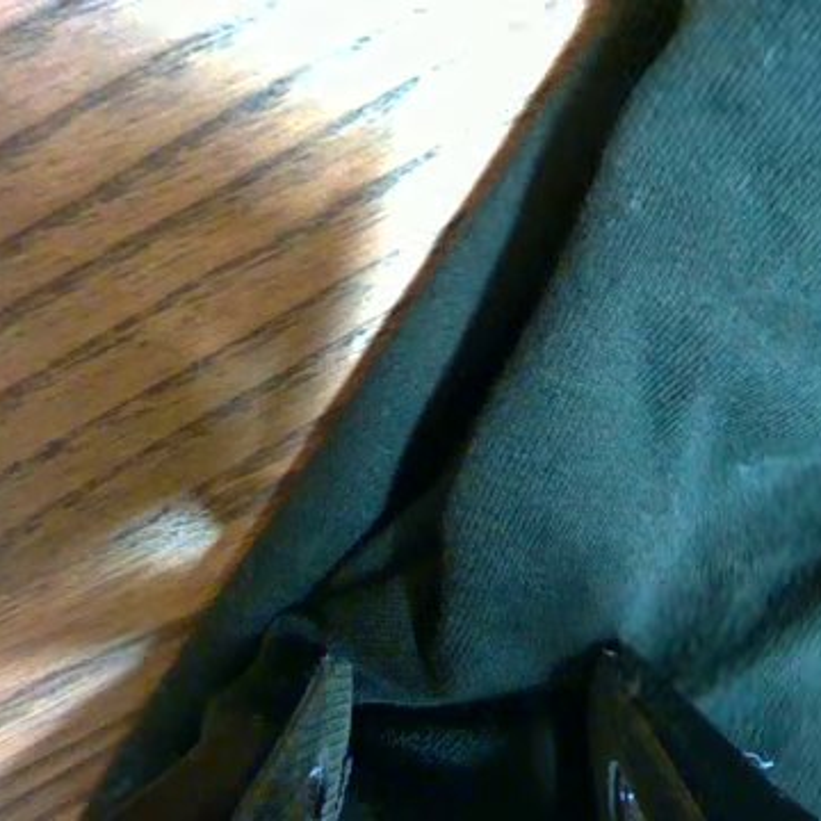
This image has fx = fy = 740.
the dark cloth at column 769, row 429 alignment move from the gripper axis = 4.0 centimeters right and 2.7 centimeters up.
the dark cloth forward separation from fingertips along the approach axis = 1.7 centimeters.
